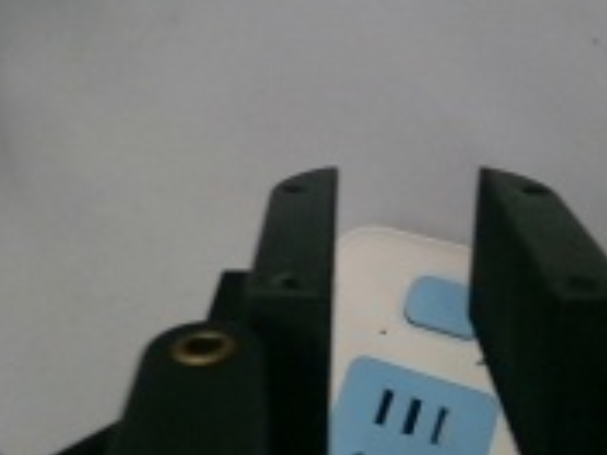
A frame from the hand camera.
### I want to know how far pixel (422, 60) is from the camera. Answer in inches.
That's 9.1 inches.

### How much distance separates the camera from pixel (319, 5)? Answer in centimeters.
Around 25.2 centimeters.

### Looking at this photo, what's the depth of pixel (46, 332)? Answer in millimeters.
It's roughly 237 millimeters from the lens.

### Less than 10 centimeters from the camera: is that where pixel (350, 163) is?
nope

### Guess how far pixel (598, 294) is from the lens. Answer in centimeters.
It's roughly 7.1 centimeters from the lens.

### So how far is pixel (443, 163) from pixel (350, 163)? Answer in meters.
Just about 0.028 meters.

